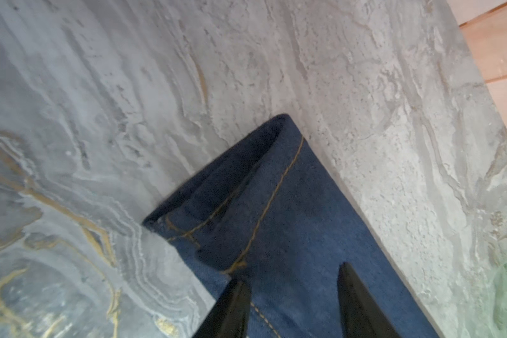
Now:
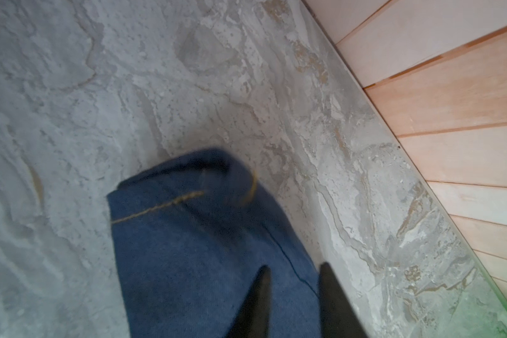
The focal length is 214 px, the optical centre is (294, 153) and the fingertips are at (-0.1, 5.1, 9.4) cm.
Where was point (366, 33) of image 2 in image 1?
out of view
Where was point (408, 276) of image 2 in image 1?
[493, 220]
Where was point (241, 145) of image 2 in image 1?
[362, 68]
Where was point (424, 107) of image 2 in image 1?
out of view
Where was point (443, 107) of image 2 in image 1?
out of view
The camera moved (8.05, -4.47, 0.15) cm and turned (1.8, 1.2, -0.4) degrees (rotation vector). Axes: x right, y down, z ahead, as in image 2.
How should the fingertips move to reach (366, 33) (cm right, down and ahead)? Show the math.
Match in image 1: out of view, so can't triangulate
Estimated depth ~ 17.1 cm
Right of the camera ~ 5.8 cm
Down from the camera ~ -9.0 cm
From the fingertips = (right, down, depth) - fingertips = (5.8, -9.0, 17.1) - (-0.1, 5.1, 9.4) = (5.9, -14.1, 7.7) cm
Would closing now pinch that exact spot? no
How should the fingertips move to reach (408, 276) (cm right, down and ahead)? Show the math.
Match in image 1: (493, 220)
Lens distortion: small
With the camera's turn undone = (493, 220) rotated by (-1.8, -1.2, 0.4) degrees = (486, 227)
Parallax in x = 486 - 408 = 78 px
Pixels from centre = 486 - 294 = 192 px
Depth = (focal length * move right - pixels from centre * move ahead) / parallax = (214 * 8.05 - 192 * 0.15) / 78 = (1722.7 - 28.8) / 78 = 1693.9 / 78 = 21.7 cm
Right of the camera ~ 11.7 cm
Down from the camera ~ 11.6 cm
From the fingertips = (right, down, depth) - fingertips = (11.7, 11.6, 21.7) - (-0.1, 5.1, 9.4) = (11.8, 6.5, 12.3) cm
Would closing now pinch that exact spot? no
